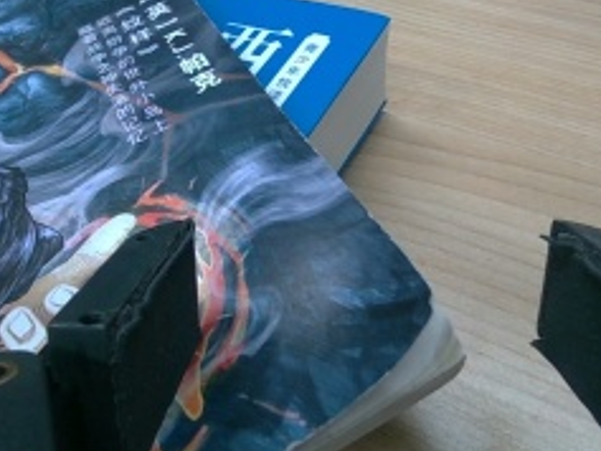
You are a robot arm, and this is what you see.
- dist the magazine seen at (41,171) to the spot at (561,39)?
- It's about 18.9 centimetres.
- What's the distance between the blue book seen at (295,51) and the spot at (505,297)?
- Just about 9.3 centimetres.
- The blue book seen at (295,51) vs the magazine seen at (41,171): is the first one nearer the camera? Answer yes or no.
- no
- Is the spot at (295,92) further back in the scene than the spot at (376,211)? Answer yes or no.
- no
